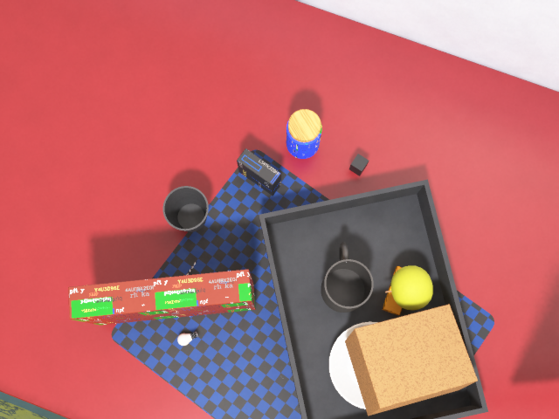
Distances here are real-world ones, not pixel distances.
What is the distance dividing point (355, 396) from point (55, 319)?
0.546 m

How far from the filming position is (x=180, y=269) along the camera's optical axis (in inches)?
51.93

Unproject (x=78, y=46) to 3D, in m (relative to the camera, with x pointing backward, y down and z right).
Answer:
(-1.406, -0.313, -0.387)

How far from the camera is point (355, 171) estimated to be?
1.344 m

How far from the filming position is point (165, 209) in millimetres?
1262

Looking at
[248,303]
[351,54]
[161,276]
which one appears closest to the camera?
[248,303]

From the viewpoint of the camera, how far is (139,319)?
4.156 feet

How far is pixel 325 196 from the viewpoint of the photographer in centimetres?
134.5

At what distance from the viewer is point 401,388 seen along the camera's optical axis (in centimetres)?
113.9

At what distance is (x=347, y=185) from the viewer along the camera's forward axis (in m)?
1.350

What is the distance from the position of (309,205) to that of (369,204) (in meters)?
0.134

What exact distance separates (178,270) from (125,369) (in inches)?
7.73

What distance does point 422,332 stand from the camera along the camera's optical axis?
46.34 inches

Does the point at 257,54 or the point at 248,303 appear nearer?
the point at 248,303

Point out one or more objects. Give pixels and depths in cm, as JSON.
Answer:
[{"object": "box", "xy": [258, 172], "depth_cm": 126.7}, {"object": "cup", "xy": [186, 209], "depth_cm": 133.7}]

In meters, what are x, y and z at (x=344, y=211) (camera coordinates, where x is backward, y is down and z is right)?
(-1.337, 0.004, 0.119)

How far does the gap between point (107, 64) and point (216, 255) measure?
1.398ft

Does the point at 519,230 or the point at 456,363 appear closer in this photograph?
the point at 456,363
